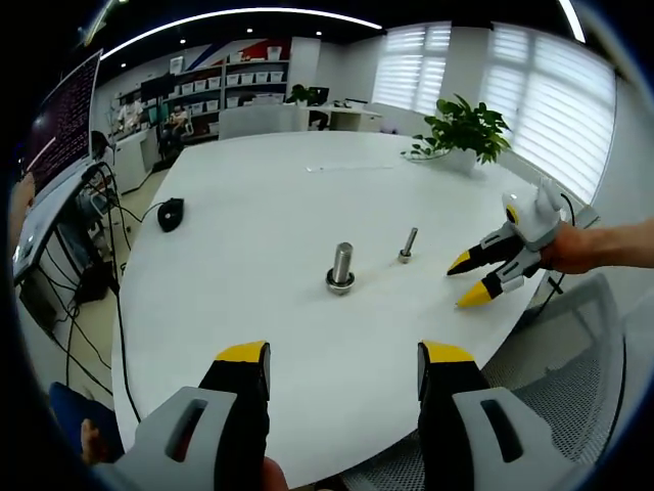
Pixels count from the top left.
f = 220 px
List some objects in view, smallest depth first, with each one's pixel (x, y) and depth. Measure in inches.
large metal bolt: [339, 279], 10.7 in
black computer mouse: [170, 214], 12.3 in
green potted plant: [474, 135], 28.5 in
white storage bin: [247, 78], 93.2 in
black monitor: [322, 93], 95.3 in
white storage bin: [261, 77], 97.4 in

